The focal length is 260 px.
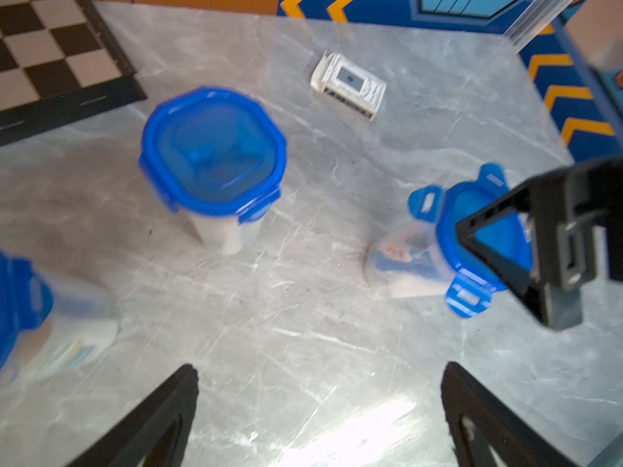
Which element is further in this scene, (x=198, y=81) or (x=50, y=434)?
(x=198, y=81)

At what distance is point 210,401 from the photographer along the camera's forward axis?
0.826 feet

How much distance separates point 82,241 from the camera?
0.857 ft

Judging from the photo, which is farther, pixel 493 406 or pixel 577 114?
pixel 577 114

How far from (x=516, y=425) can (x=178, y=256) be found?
0.29m

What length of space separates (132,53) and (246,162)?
292mm

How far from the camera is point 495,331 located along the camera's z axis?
1.157ft

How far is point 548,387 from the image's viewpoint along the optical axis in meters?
0.35

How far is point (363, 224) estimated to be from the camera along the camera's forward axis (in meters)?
0.35

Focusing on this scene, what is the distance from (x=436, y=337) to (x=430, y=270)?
0.497ft

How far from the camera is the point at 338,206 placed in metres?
0.34

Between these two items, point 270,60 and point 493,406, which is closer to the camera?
point 493,406

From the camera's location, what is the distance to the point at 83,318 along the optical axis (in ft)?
0.64

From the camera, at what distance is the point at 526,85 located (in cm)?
54.6

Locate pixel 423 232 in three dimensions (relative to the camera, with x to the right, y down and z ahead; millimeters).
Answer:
(95, -1, 217)

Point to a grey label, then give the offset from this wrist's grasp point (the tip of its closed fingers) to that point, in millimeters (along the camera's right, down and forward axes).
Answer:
(347, 85), offset (51, -256, 287)

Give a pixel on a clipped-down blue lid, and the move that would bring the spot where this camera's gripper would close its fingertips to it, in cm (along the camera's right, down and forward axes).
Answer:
[213,149], offset (-6.5, -9.9, 7.1)

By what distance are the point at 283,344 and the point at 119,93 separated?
311mm

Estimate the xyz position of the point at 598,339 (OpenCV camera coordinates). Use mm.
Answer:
(456, 157, 399)
